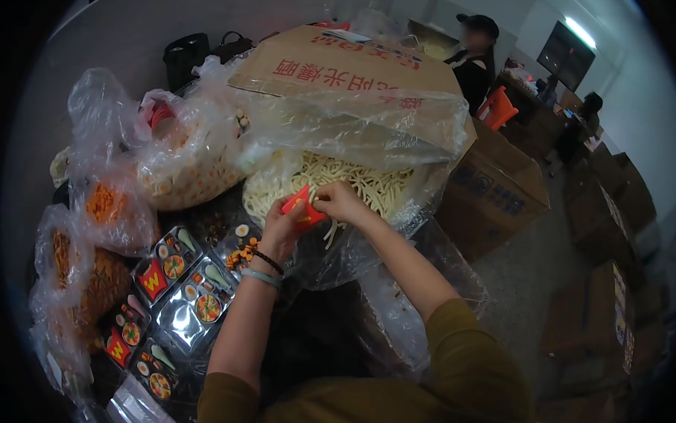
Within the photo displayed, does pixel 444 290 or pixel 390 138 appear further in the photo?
pixel 390 138

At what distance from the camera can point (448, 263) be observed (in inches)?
30.76

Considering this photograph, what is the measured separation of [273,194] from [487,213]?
894 mm

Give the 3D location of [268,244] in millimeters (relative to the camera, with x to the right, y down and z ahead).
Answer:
(-115, 53, 362)

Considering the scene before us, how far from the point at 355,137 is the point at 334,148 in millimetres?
41

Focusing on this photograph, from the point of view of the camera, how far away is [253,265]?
0.342 m

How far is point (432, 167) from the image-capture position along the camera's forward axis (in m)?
0.436

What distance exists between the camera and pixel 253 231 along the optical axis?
1.614 ft

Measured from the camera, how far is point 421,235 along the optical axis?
34.24 inches

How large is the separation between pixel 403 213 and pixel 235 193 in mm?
411

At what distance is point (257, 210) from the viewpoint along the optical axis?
514 millimetres

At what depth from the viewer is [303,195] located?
16.97 inches

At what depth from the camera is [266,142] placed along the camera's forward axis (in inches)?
15.49

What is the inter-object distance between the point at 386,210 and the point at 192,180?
461 mm

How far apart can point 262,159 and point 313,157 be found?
0.463ft

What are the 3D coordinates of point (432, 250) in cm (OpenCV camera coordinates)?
(36.8, 15.4, 83.2)

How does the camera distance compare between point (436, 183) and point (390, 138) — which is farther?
point (436, 183)

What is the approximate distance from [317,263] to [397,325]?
30.6 centimetres

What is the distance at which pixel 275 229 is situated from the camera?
0.373 meters

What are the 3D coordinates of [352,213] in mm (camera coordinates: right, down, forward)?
(25, 4, 381)
